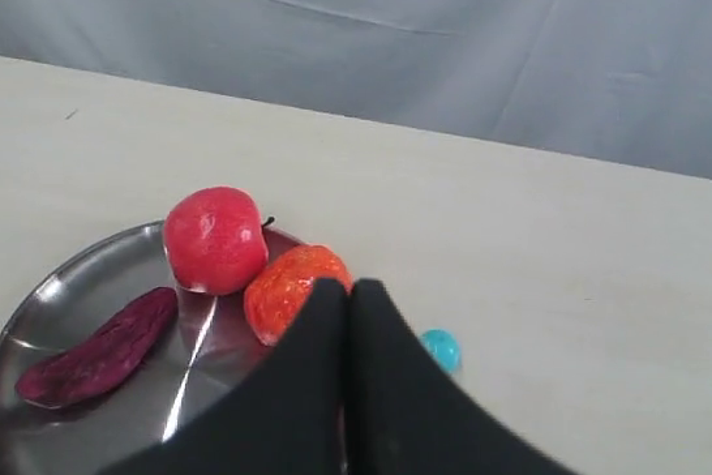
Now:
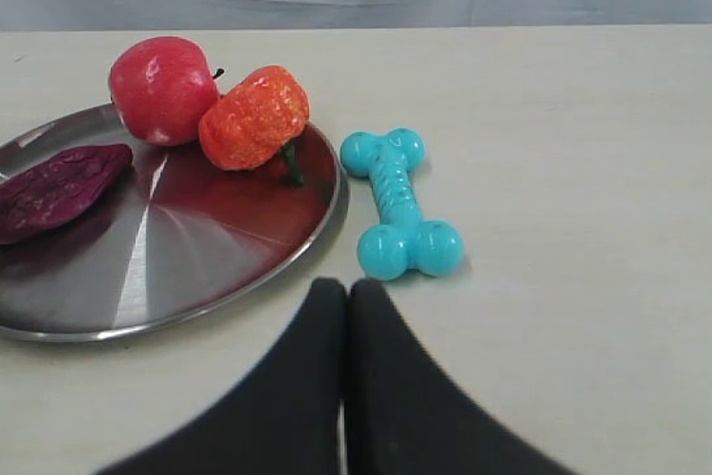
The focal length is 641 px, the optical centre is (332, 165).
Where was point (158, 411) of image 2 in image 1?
out of view
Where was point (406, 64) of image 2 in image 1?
[453, 195]
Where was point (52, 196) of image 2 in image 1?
[103, 364]
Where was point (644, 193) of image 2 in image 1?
[662, 443]
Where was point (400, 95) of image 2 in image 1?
[443, 244]
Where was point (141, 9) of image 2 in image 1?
[189, 1]
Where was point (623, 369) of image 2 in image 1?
out of view
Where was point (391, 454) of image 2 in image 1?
on the gripper
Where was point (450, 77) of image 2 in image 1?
[495, 225]
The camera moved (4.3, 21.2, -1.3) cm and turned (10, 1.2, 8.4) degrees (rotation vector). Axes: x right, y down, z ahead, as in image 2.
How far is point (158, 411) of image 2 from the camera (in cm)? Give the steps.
Same point in image 1: out of view, so can't triangulate
Depth by eye ≈ 31.0 cm
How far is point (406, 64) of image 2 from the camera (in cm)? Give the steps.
Same point in image 1: (453, 195)
Lens distortion: small
With the camera's turn undone = (453, 195) rotated by (-10, -1.2, -8.4) degrees = (453, 291)
Shift in y = 291 - 64 = 227 px
Pixels from centre = 291 - 165 = 126 px
Depth = (focal length × move down - pixels from centre × move ahead) / shift = (641 × 21.2 - 126 × (-1.3)) / 227 = (13589.2 - (-163.8)) / 227 = 13753 / 227 = 60.6 cm
